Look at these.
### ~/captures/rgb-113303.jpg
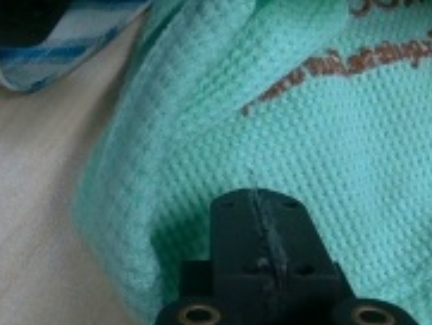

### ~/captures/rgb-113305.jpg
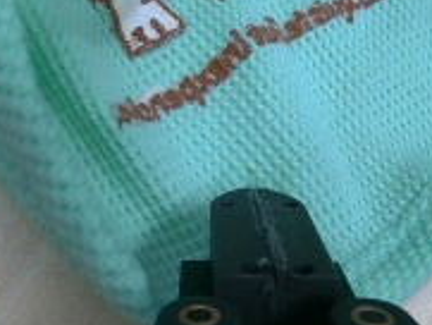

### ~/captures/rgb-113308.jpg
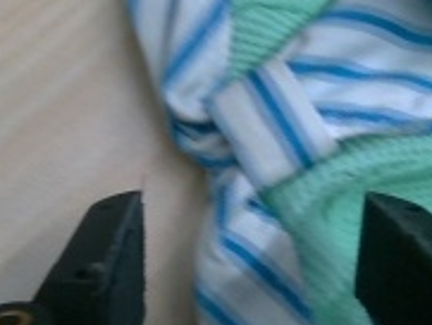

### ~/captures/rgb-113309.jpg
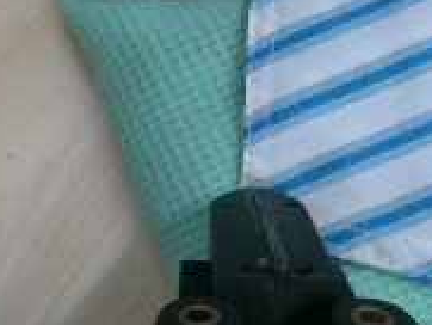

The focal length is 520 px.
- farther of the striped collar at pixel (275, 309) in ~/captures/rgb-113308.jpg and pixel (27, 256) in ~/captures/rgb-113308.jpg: pixel (27, 256) in ~/captures/rgb-113308.jpg
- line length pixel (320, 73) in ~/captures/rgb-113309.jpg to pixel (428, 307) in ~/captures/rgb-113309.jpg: 0.049 metres
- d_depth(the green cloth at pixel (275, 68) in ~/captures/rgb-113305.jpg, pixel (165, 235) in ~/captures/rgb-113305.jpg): 0.028 metres
